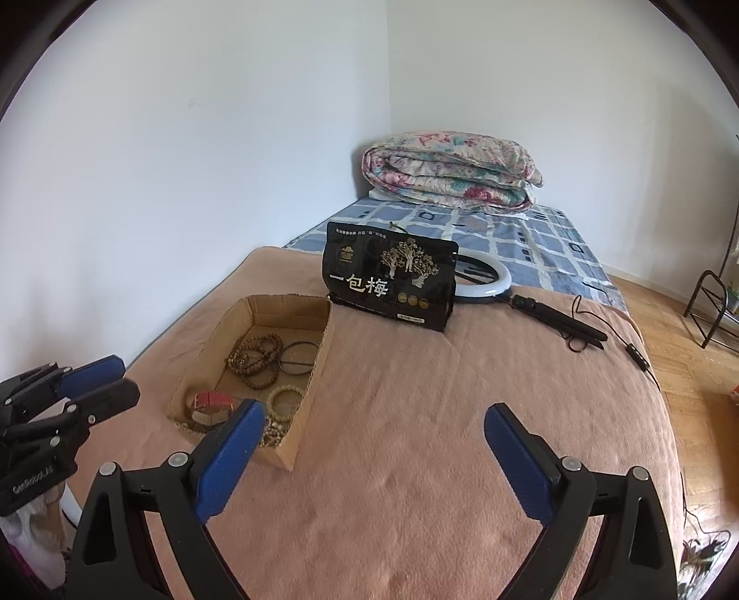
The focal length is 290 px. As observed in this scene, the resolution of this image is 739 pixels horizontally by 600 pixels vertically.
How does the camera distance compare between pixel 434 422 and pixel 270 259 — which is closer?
pixel 434 422

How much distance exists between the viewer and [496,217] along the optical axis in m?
1.004

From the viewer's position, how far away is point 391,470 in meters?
0.282

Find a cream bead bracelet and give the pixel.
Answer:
(286,400)

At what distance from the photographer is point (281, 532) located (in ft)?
0.730

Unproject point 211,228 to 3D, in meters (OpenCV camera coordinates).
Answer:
(-0.366, -0.211, 0.554)

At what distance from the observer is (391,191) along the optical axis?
3.644ft

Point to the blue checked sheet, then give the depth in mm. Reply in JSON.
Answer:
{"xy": [531, 240], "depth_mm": 827}

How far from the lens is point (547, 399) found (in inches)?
13.36

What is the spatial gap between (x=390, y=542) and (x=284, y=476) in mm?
137

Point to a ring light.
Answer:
(499, 282)

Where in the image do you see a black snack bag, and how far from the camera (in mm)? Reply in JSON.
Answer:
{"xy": [390, 289], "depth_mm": 472}

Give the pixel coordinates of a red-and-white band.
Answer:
(211, 403)

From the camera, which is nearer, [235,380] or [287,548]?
[287,548]

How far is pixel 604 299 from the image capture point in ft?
1.803

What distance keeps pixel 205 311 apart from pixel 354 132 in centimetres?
95.8

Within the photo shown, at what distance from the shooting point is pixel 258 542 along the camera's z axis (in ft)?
0.690

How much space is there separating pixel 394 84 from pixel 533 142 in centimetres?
82.3

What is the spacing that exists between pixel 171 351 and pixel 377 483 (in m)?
0.428

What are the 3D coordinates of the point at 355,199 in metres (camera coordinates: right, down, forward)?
(-0.071, -0.542, 1.185)

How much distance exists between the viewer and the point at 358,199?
1215mm

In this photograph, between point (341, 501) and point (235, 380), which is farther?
point (235, 380)
